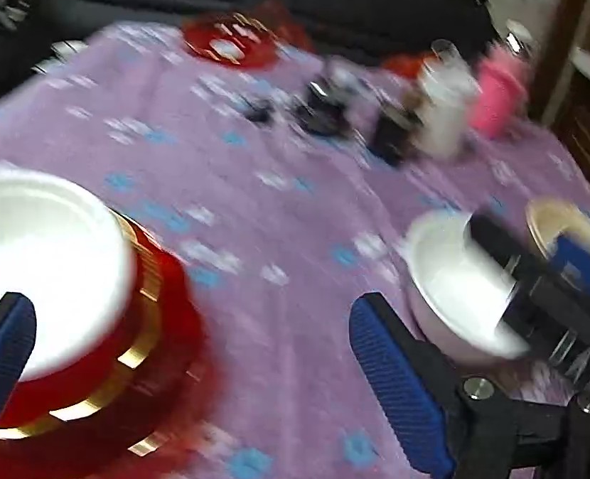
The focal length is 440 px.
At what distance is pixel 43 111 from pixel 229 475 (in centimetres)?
41.1

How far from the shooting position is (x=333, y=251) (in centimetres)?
38.1

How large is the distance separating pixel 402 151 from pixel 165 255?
355 millimetres

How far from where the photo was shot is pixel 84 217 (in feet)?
0.675

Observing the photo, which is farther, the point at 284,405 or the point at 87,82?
the point at 87,82

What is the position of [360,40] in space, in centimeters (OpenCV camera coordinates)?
(26.2, -69.5, 144.5)

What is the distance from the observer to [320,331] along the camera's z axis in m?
0.316

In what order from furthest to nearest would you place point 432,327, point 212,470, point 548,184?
1. point 548,184
2. point 432,327
3. point 212,470

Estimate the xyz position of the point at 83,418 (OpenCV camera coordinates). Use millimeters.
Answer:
(-86, 82, 164)

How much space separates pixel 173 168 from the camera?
16.18 inches

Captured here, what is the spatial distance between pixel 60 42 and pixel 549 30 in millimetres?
1920

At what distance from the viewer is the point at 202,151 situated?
1.448 feet

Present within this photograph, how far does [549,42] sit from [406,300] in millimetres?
1660

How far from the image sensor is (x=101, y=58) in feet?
1.781

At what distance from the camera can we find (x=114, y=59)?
551 millimetres

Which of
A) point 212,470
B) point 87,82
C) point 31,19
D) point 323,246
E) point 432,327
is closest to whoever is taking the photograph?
point 212,470

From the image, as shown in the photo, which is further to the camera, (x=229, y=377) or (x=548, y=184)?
(x=548, y=184)

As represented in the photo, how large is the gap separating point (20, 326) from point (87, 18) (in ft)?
5.137

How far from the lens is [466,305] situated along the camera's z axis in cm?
37.0

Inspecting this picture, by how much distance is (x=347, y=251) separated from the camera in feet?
1.261

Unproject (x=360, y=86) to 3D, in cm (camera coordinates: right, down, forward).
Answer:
(9.0, -19.2, 53.6)

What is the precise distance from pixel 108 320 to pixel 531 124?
2.856ft

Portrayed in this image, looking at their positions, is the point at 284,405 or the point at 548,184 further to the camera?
the point at 548,184
